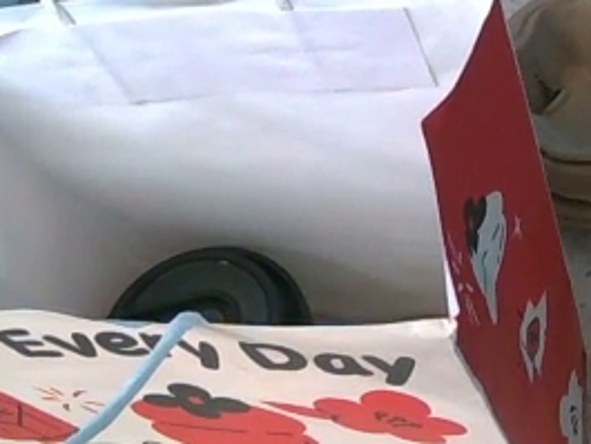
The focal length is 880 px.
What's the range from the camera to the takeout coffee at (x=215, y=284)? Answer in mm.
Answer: I'd estimate 378 millimeters.
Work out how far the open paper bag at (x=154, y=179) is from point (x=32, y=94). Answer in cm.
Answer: It comes to 6.1 centimeters.
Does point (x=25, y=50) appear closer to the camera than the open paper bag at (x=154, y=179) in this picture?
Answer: Yes
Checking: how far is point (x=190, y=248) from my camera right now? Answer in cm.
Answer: It's roughly 41.2 centimeters from the lens.
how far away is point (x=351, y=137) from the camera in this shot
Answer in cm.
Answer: About 31.6 centimeters.
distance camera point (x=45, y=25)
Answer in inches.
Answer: Its depth is about 11.6 inches.
